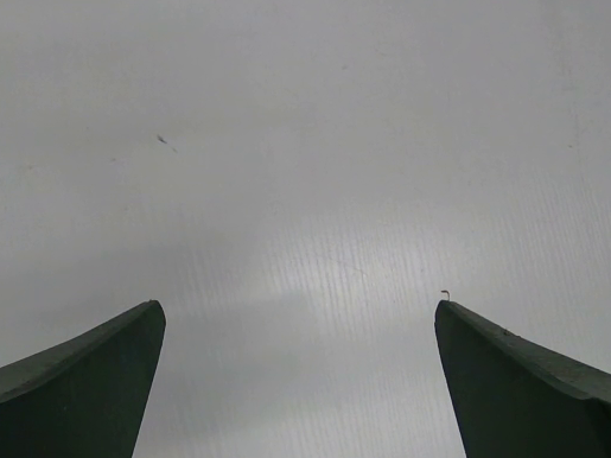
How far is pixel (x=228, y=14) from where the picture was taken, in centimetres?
Around 32.7 centimetres.
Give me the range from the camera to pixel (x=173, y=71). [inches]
Maybe 12.5 inches.
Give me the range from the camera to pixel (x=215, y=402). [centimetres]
29.2 centimetres, roughly.
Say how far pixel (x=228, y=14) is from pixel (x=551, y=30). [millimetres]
Best guess: 241 millimetres.
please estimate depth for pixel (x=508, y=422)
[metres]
I'd say 0.096 metres.
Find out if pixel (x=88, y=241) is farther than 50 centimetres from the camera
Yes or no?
No.
